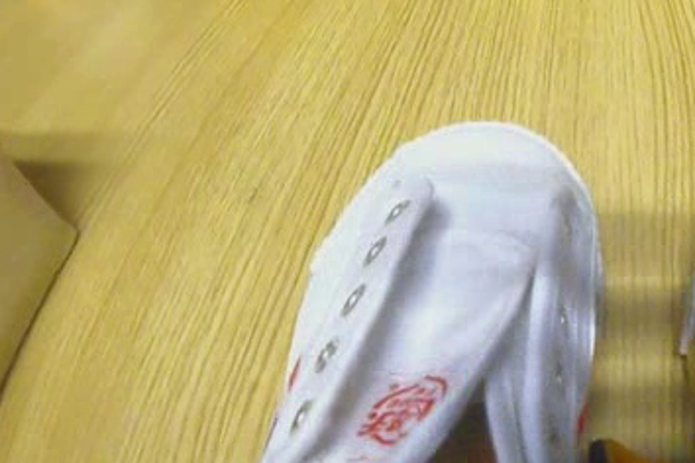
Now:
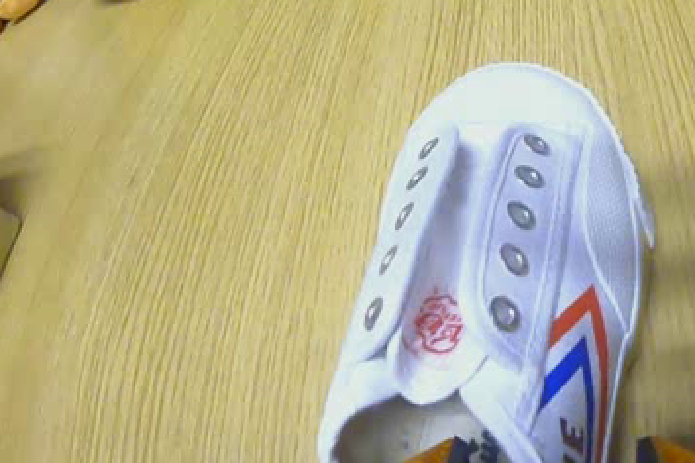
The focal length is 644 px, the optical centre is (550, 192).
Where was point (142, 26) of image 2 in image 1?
[254, 2]
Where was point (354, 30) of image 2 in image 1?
[555, 61]
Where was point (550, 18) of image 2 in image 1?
out of view
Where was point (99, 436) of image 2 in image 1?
out of view
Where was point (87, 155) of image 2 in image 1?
[178, 151]
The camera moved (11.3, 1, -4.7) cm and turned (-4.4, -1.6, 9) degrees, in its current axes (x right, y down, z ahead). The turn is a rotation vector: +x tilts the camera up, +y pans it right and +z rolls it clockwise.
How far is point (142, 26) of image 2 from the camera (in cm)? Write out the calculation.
In image 1: (254, 2)
Lens distortion: too large to triangulate
Depth ≈ 41.3 cm
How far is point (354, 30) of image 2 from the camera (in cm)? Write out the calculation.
In image 1: (555, 61)
Lens distortion: too large to triangulate
Depth ≈ 35.7 cm
